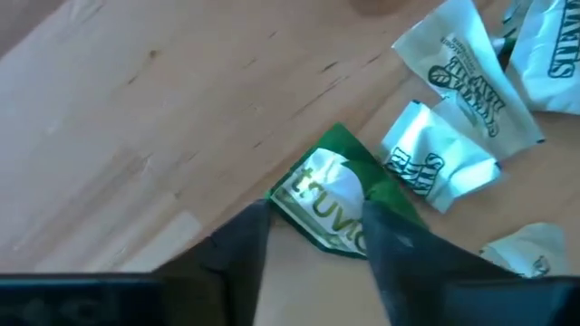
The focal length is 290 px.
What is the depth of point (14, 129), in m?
0.095
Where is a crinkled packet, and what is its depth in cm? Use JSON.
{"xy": [444, 49], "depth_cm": 10.0}
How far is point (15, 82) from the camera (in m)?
0.093
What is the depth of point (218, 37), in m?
0.096
